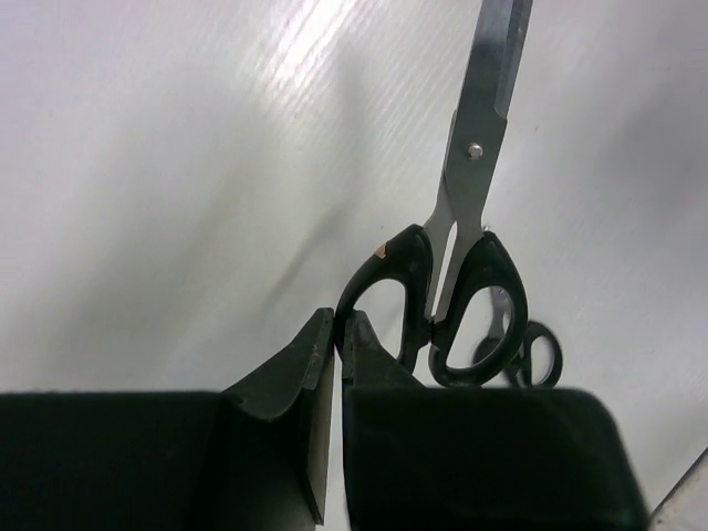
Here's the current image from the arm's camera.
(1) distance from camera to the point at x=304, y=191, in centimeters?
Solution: about 20.0 centimeters
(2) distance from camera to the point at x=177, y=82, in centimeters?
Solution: about 17.4 centimeters
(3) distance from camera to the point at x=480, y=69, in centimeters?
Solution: about 10.7 centimeters
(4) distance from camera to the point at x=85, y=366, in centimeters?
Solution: about 20.0 centimeters
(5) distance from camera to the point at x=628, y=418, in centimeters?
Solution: about 30.5 centimeters
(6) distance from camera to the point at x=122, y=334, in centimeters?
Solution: about 20.0 centimeters
